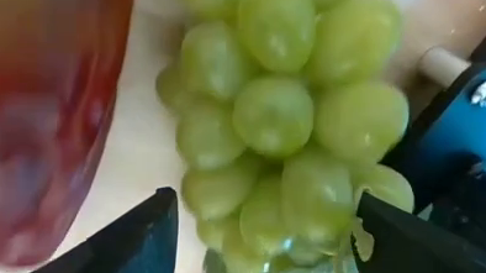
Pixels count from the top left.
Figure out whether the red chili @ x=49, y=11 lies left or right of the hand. left
